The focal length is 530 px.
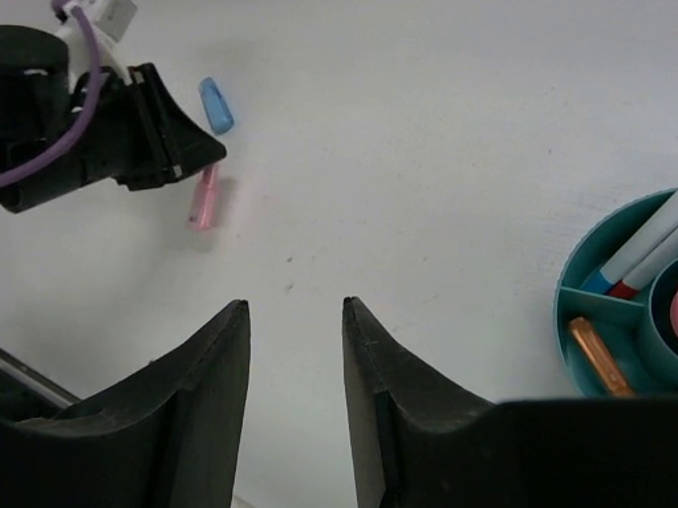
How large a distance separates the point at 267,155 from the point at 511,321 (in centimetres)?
29.5

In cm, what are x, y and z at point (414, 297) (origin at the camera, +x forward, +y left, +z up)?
(43.2, -6.1, -3.5)

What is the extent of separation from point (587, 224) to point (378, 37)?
28.2cm

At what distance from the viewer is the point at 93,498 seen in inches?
2.05

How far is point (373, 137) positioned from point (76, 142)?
0.852 feet

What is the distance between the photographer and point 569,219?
40.2cm

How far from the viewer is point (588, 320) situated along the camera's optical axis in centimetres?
32.8

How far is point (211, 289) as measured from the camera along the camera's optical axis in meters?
0.520

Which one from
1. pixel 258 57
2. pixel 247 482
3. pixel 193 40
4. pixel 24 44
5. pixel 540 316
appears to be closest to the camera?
pixel 24 44

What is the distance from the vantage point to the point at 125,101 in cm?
40.2

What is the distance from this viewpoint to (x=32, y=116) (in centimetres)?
31.8

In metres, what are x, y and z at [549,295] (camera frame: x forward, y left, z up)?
(0.391, -0.154, -0.030)

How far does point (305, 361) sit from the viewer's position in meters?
0.454

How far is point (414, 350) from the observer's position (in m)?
0.419

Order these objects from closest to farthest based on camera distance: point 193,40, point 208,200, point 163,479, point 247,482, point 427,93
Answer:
point 163,479, point 247,482, point 427,93, point 208,200, point 193,40

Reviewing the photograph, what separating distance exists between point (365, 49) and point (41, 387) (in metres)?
0.512

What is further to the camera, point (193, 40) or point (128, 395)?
point (193, 40)

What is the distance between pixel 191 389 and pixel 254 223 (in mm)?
449

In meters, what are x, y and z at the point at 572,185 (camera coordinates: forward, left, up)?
(0.409, -0.179, 0.053)

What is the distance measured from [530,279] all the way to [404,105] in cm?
20.3

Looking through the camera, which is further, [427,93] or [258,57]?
[258,57]

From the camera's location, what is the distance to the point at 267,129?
557 mm
